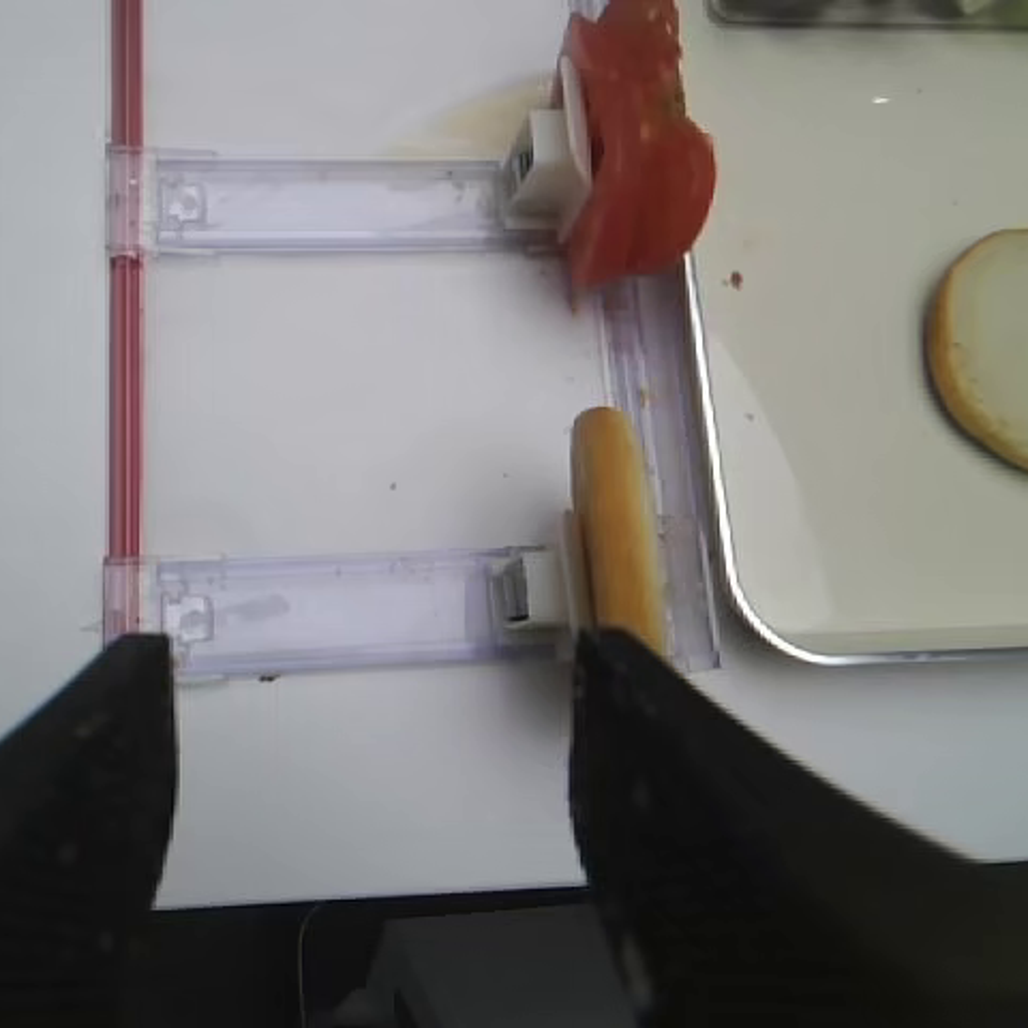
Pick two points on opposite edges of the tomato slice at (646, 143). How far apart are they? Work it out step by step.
True size ≈ 3.4 cm
Edge pixels: (593, 144), (710, 143)
Apparent size = √((710 - 593)² + (144 - 143)²) = 117 px
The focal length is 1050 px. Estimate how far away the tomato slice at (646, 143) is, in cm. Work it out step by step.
Distance = focal length · true size / apparent size = 1050 · 3.4 / 117 = 30.5 cm
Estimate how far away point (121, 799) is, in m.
0.097
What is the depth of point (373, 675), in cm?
32.6
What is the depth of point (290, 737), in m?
0.320
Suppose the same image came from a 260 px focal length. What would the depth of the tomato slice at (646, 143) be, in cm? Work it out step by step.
Distance = focal length · true size / apparent size = 260 · 3.4 / 117 = 7.6 cm
